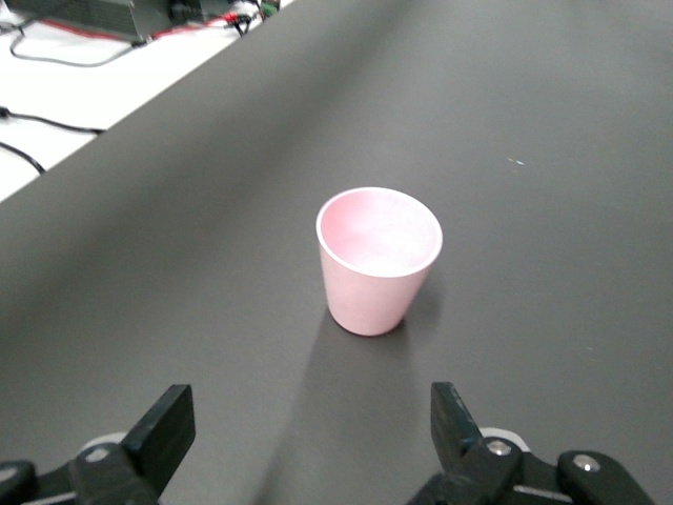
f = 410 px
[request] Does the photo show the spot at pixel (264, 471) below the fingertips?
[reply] Yes.
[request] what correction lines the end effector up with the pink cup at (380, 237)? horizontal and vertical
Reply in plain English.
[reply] The in-plane displacement between the gripper axis and the pink cup at (380, 237) amounts to 3.8 cm to the right and 6.5 cm up.
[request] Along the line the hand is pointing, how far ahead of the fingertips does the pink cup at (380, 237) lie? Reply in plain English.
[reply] In the gripper's forward direction, the gap from the tips to the pink cup at (380, 237) measures 12.8 cm.
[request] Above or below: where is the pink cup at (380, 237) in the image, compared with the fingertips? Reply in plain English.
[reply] The pink cup at (380, 237) appears above the fingertips in the image.
